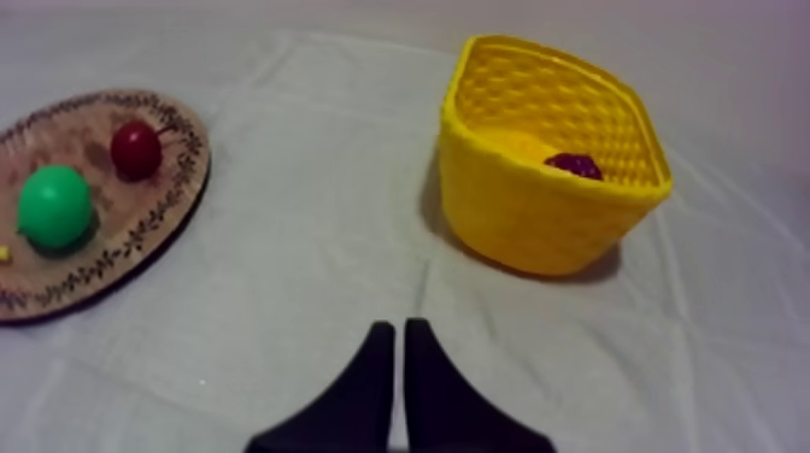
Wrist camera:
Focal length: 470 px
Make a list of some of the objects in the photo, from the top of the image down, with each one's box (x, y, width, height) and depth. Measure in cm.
- yellow basket: [439, 36, 232, 240]; 46.9 cm
- decorative brown plate: [0, 90, 210, 233]; 31.5 cm
- red toy cherry: [110, 120, 59, 61]; 33.1 cm
- purple toy grapes: [545, 153, 59, 28]; 38.9 cm
- green toy fruit: [18, 165, 75, 84]; 25.7 cm

